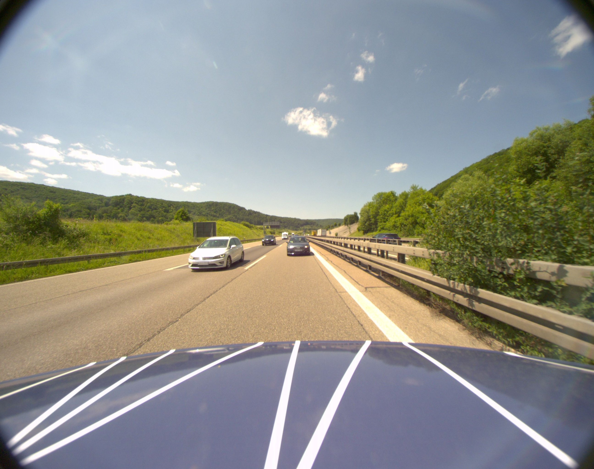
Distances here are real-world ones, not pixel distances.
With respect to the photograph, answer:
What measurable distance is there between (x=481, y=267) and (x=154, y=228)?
3249 cm

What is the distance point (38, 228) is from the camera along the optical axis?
13.8 metres

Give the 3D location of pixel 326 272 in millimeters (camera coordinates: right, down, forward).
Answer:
(1188, 1519, 8782)

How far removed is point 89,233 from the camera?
17084 millimetres

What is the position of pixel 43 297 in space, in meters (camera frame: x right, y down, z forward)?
(-7.83, 1.86, 6.42)

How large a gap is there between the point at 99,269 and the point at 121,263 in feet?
5.29

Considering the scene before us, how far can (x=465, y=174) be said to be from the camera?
29181 millimetres

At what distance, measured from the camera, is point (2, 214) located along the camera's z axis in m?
12.4

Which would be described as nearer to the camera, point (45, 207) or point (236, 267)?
point (236, 267)

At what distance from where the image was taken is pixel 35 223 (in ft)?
44.7

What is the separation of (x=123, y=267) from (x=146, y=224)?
1525 cm

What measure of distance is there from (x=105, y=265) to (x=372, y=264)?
1525cm

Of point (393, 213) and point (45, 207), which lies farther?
point (393, 213)

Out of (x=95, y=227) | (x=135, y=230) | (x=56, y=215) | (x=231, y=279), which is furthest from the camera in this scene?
(x=135, y=230)

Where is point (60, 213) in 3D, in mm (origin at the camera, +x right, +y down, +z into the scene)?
(-16929, -1666, 14857)

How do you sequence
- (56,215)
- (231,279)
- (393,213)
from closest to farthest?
(231,279), (56,215), (393,213)

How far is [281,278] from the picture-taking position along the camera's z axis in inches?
315

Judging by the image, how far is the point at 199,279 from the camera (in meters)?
8.17

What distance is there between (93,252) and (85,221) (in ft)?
17.6

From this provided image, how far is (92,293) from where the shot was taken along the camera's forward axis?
670 centimetres

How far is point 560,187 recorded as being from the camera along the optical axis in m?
21.7

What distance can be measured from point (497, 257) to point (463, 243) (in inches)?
27.3
